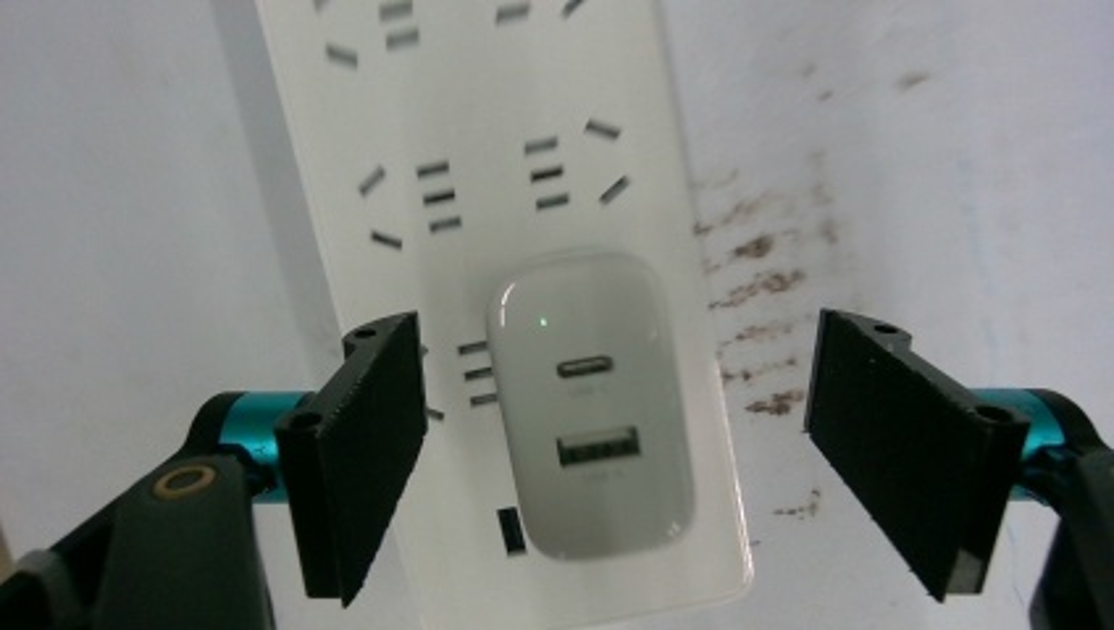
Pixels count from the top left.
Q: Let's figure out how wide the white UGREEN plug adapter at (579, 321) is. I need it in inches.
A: 1.6 inches
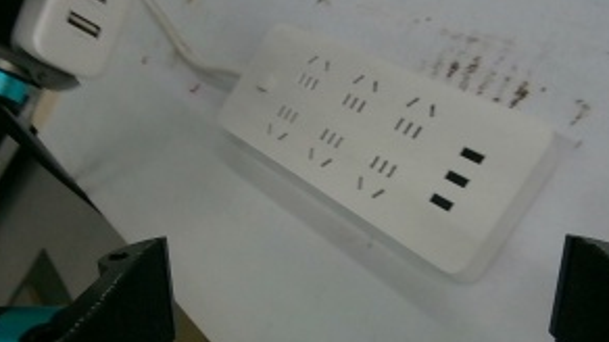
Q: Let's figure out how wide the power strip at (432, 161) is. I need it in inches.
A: 3.2 inches
